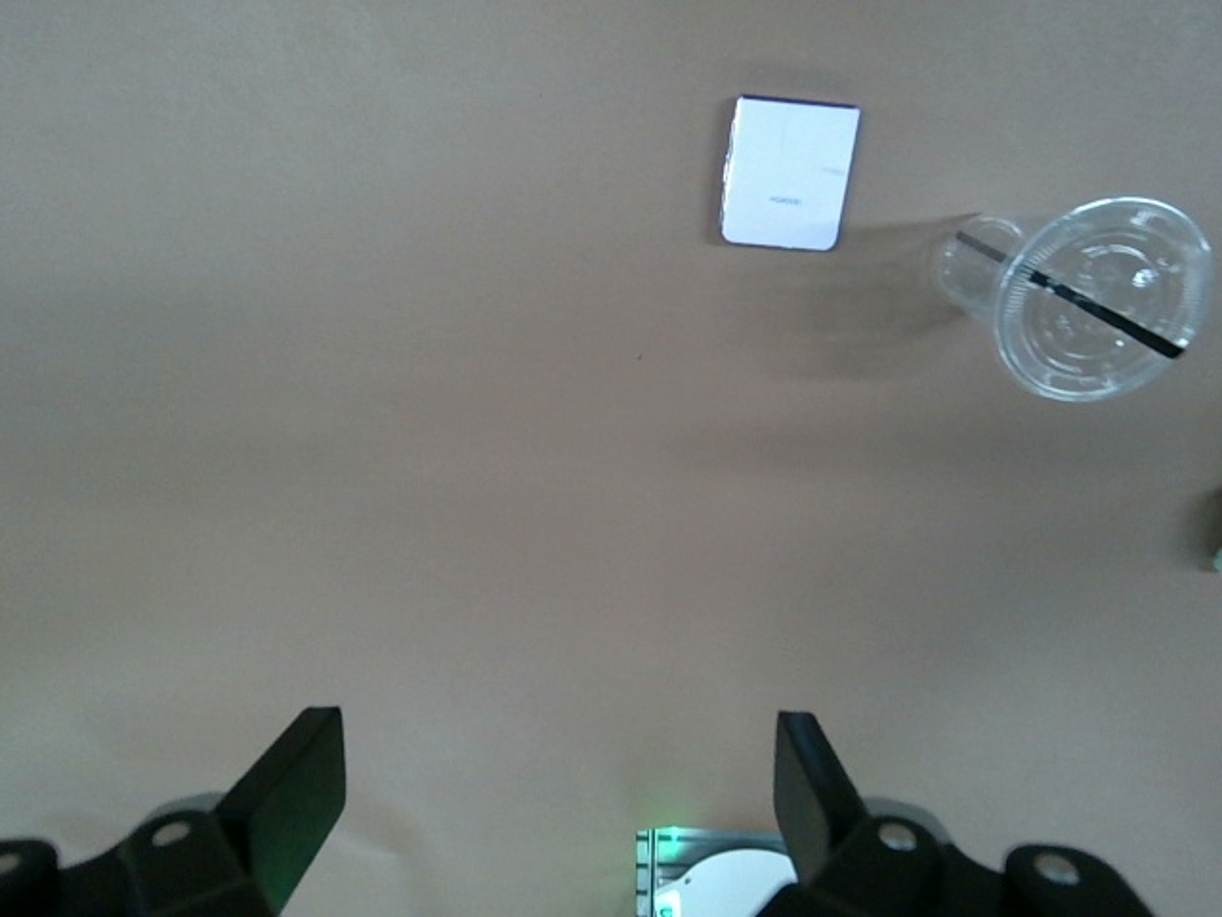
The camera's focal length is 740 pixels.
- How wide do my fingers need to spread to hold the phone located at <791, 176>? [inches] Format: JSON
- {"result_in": 3.1}
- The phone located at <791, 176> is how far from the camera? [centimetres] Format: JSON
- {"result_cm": 46.1}
